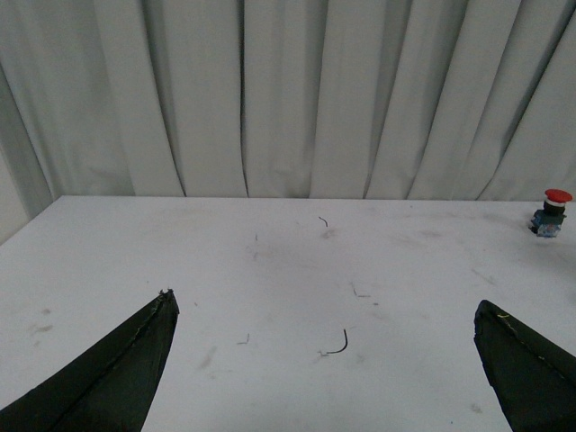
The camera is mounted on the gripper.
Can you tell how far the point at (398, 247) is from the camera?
About 22.6in
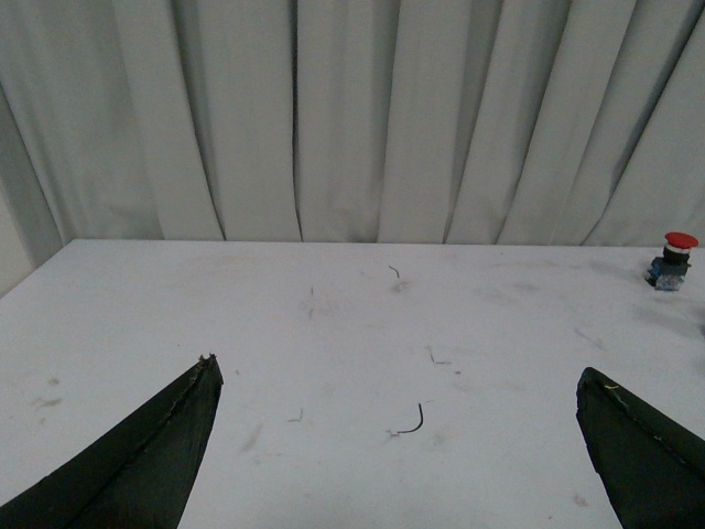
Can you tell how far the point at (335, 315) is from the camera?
About 21.3in
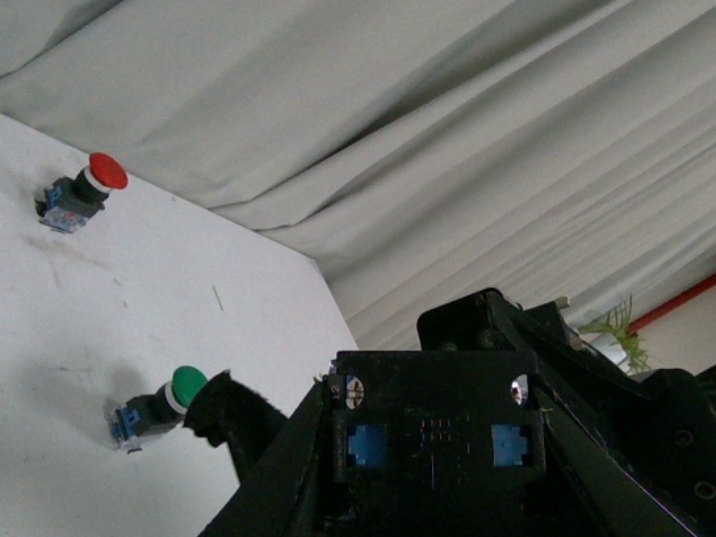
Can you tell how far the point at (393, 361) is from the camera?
About 3.2in
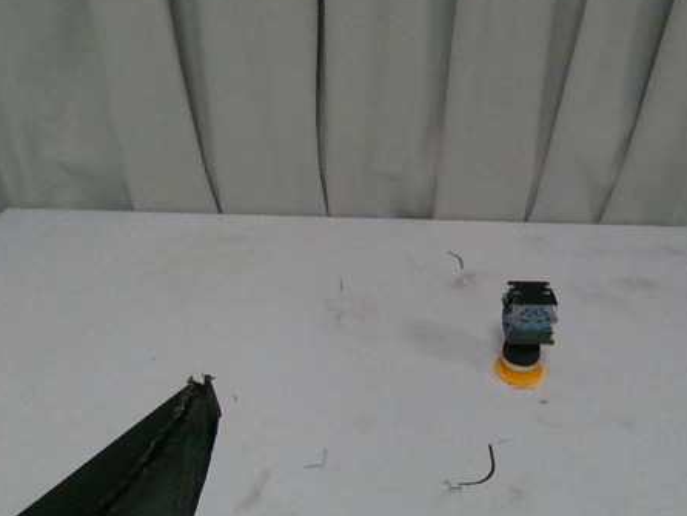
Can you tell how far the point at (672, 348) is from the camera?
About 19.6in
